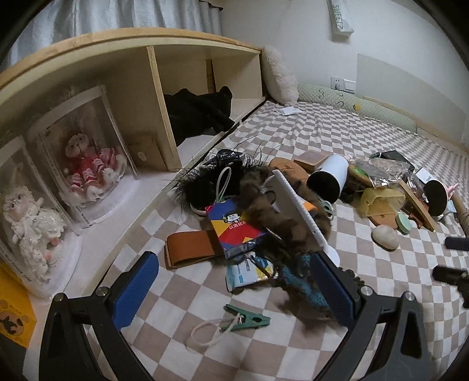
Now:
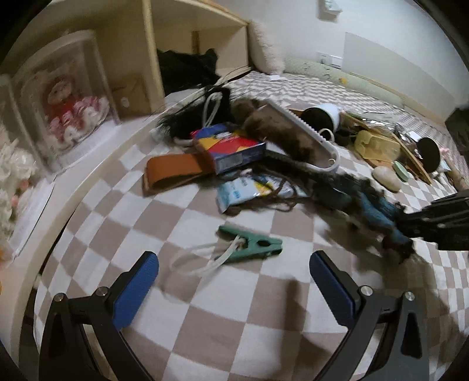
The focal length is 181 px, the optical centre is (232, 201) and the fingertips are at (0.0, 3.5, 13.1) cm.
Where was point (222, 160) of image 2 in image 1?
[230, 250]
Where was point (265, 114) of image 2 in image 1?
[268, 199]
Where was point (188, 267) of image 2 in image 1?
[202, 332]
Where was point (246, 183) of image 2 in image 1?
[249, 268]
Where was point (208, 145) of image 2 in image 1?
[219, 231]
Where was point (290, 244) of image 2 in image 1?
[277, 318]
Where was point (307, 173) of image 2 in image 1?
[297, 262]
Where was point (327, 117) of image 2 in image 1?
[333, 181]
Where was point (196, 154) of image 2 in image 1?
[210, 232]
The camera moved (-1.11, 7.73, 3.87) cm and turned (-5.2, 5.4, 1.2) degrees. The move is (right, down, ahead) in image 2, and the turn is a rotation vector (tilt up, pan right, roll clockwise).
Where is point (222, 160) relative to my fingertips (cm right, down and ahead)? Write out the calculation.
Match in image 1: (230, 250)
Lens distortion: small
Corrected for the turn = (230, 250) rotated by (5.2, -5.4, -1.2) degrees = (214, 233)
Disparity in y = 233 - 160 = 73 px
Pixels from centre = 233 - 201 = 32 px
Depth = (focal length * move down - pixels from centre * move ahead) / disparity = (181 * 7.73 - 32 * 3.87) / 73 = (1399.13 - 123.84) / 73 = 1275.29 / 73 = 17.5 cm
Right of the camera = (x - centre x) * depth / focal length = (222 - 232) * 17.5 / 181 = -1.0 cm
Down from the camera = (y - centre y) * depth / focal length = (160 - 201) * 17.5 / 181 = -4.0 cm
Offset = (right, down, depth) - fingertips = (-1.0, -4.0, 17.5) - (0.0, 3.5, 13.1) = (-1.0, -7.5, 4.4) cm
Between the fingers? no
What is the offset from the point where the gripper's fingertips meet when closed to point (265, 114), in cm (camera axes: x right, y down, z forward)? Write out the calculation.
Match in image 1: (268, 199)
Lens distortion: too large to triangulate
Depth: about 19.3 cm
Right of the camera: about 3.8 cm
Down from the camera: about -10.2 cm
Offset = (right, down, depth) - fingertips = (3.8, -10.2, 19.3) - (0.0, 3.5, 13.1) = (3.8, -13.7, 6.2) cm
Between the fingers? no
